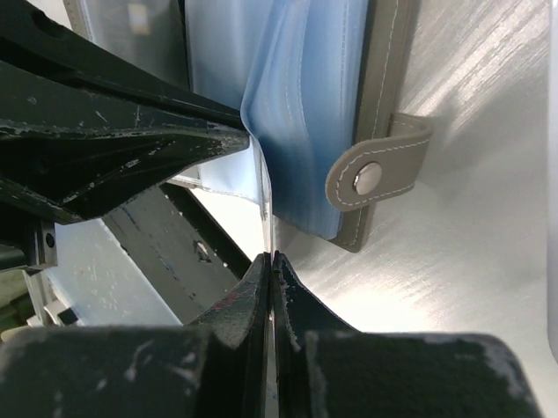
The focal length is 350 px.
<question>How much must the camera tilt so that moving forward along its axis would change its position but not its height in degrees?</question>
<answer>Approx. 43°</answer>
